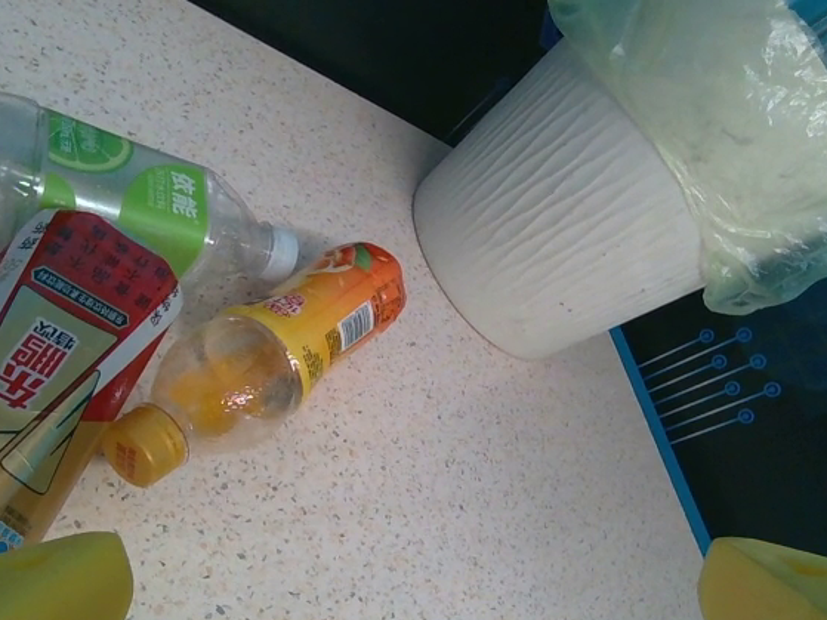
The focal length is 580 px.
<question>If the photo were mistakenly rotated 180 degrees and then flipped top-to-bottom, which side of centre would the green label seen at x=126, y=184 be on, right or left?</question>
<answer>Right.</answer>
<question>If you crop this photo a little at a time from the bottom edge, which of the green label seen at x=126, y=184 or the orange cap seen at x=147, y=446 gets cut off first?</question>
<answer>The orange cap.</answer>
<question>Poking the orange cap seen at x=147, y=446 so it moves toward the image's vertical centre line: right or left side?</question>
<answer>Left.</answer>
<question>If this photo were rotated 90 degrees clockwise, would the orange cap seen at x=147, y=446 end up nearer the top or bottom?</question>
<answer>Top.</answer>
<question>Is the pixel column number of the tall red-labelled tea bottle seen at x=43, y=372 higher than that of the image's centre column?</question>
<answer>No.</answer>
